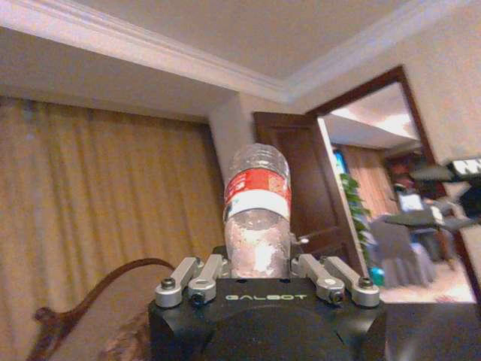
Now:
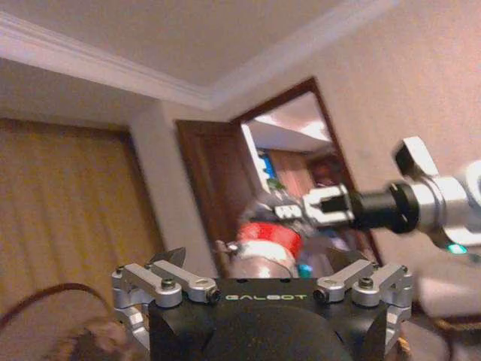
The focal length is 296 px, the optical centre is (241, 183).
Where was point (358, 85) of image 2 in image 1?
[456, 73]
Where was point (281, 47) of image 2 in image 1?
[365, 35]
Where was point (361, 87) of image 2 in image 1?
[460, 75]
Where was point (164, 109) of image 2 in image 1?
[242, 101]
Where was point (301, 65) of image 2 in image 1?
[388, 54]
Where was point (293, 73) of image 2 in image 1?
[378, 62]
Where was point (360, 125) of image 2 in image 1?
[455, 118]
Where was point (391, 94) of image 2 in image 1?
out of view
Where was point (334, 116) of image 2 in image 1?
[423, 109]
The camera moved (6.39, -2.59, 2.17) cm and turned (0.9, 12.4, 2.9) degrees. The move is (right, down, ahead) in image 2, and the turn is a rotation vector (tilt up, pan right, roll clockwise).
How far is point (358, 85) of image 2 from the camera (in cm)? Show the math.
Same point in image 1: (456, 73)
Lens distortion: small
Without the rotation = (456, 73) rotated by (-0.9, -12.4, -2.9) degrees = (365, 83)
Disparity in x = 365 - 358 = 7 px, too small to triangulate
Estimated depth ~ 208.0 cm
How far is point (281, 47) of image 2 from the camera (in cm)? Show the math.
Same point in image 1: (365, 35)
Lens distortion: small
Without the rotation = (365, 35) rotated by (-0.9, -12.4, -2.9) degrees = (288, 45)
Disparity in x = 288 - 281 = 7 px, too small to triangulate
Estimated depth ~ 233.3 cm
